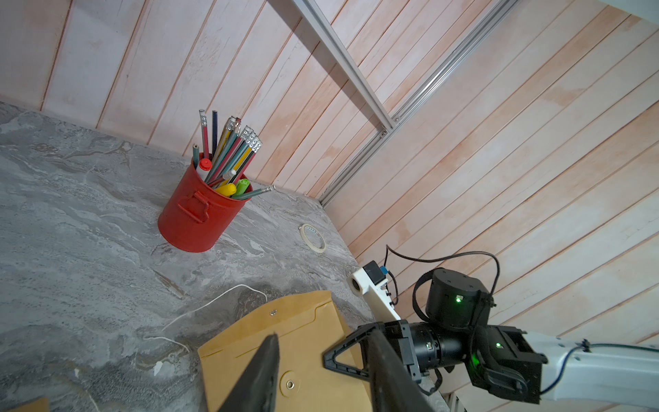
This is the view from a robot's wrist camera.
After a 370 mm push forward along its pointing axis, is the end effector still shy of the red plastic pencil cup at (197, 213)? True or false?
false

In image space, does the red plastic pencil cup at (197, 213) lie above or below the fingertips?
In the picture, the red plastic pencil cup at (197, 213) is above the fingertips.

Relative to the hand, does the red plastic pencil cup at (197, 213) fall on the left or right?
Left for the red plastic pencil cup at (197, 213).

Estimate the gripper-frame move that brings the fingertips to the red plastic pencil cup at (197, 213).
The gripper should go 172 mm left, 58 mm down and 218 mm forward.

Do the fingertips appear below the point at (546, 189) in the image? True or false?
True.

